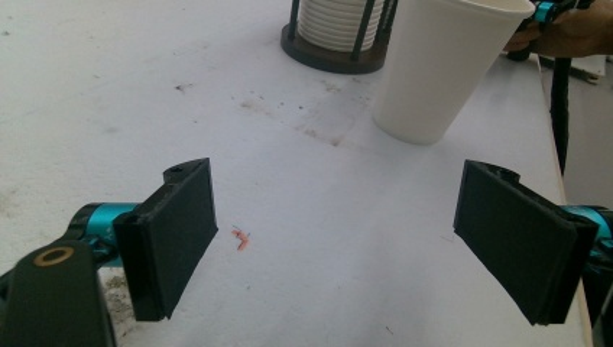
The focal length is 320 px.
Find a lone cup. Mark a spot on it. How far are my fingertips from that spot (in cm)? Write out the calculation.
Where the fingertips would meet: at (333, 194), depth: about 11.4 cm
Lone cup: at (443, 67), depth: about 17.9 cm
Ahead = object depth - fingertip depth = 17.9 - 11.4 = 6.5 cm
Right of the fingertips: about 6.9 cm
Down from the fingertips: about -6.8 cm
Total distance = sqrt(ahead^2 + right^2 + down^2) = sqrt(6.5^2 + 6.9^2 + (-6.8)^2) = 11.7 cm
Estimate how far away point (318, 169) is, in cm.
18.5
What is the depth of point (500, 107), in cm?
28.3
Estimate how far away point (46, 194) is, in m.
0.144
